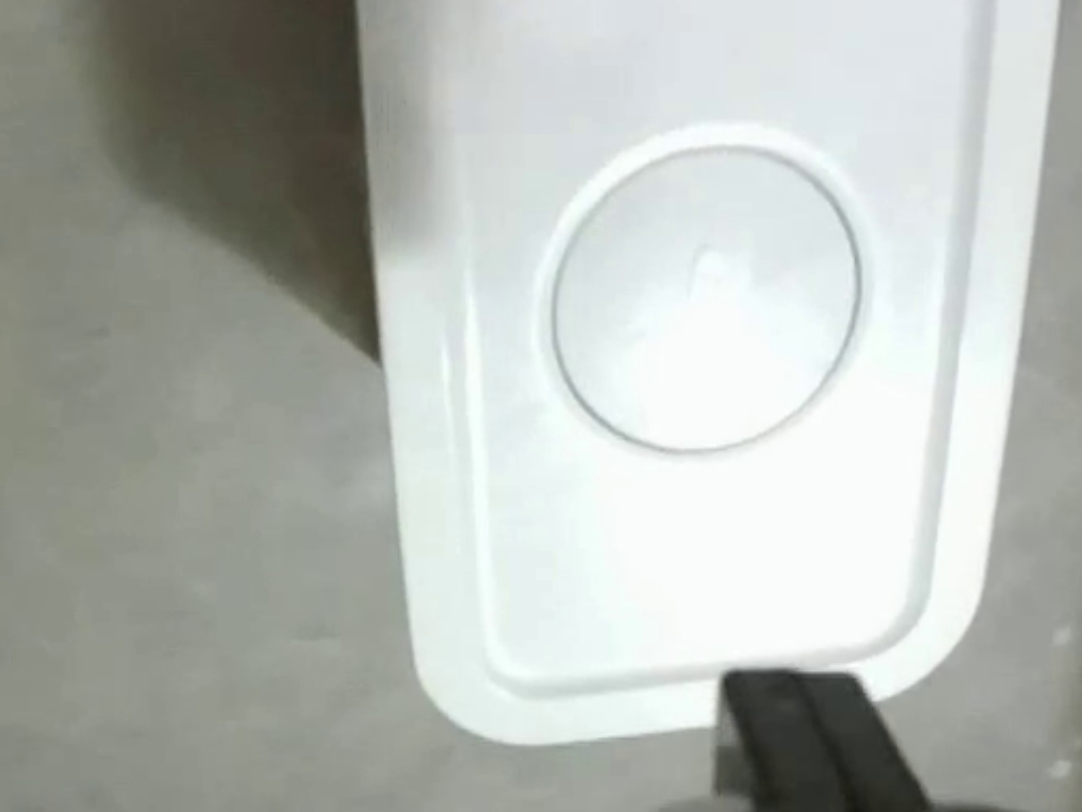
Find the distance between the round button and the camera. (Unit: metres) 0.250 m.
Tell me how wide the round button is. (Unit: metres) 0.050 m.
Distance of the white lid from the lens? (Unit: metres) 0.229 m.
